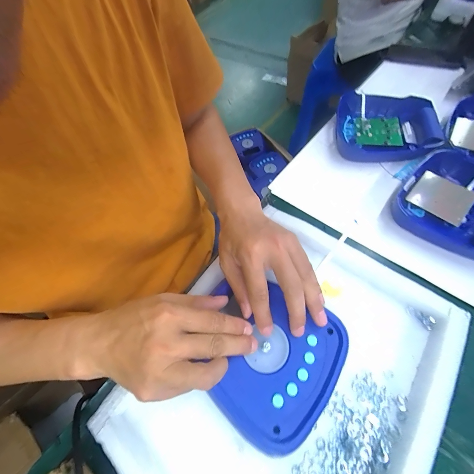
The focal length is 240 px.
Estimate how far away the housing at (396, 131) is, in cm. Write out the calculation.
Edges: (335, 127), (444, 133)
Real size ≈ 21.7 cm
Size in the image = √((444 − 335)² + (133 − 127)²) = 109 px
Distance from the camera = focal length × real size ÷ size in the image = 240 × 21.7 ÷ 109 = 47.8 cm
